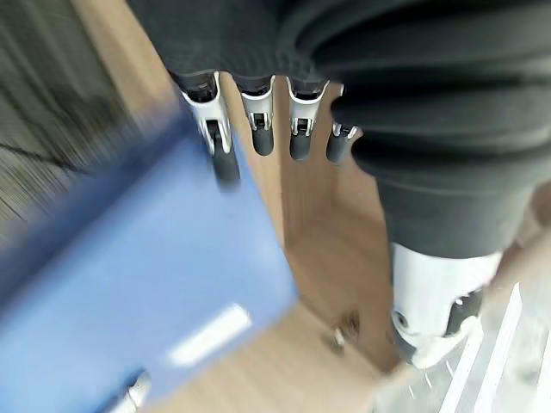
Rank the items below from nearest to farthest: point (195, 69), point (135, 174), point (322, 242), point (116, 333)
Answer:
point (195, 69) < point (135, 174) < point (116, 333) < point (322, 242)

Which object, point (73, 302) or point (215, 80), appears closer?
point (215, 80)

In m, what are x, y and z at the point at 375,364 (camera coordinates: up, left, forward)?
(-0.293, -0.193, 0.554)

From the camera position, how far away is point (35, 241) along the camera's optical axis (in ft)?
0.519

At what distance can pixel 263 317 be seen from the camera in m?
0.355

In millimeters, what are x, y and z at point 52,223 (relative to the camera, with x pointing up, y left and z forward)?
(-1, 133, 158)

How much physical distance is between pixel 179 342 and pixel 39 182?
63.0 centimetres

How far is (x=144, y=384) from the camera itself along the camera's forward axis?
25.4 centimetres

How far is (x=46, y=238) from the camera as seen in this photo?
0.155 m

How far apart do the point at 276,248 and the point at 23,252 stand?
182 mm

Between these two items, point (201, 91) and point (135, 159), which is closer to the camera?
point (201, 91)

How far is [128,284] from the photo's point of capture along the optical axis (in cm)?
17.3

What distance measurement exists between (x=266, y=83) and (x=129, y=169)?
0.087 meters

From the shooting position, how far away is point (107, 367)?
0.217m

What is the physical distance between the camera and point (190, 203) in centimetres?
16.0

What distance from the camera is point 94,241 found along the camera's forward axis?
141mm

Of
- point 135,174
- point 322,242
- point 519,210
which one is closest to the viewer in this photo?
point 519,210

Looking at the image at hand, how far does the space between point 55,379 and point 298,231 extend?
61.9cm

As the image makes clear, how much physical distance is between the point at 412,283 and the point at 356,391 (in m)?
0.576

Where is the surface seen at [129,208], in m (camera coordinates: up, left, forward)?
(0.006, 0.079, 0.140)

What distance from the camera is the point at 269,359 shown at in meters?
0.585

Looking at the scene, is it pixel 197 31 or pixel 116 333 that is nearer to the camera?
pixel 197 31

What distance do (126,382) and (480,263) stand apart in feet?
0.997
